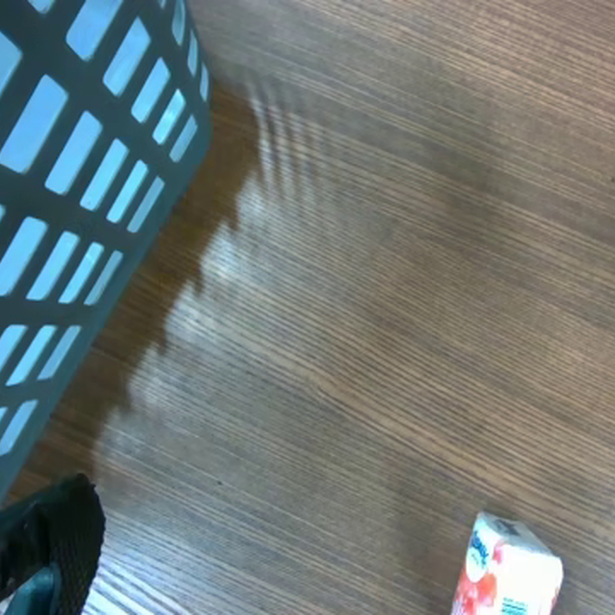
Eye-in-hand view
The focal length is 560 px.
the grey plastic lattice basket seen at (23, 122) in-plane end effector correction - 9 centimetres to the left, 5 centimetres up
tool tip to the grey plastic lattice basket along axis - 8 centimetres
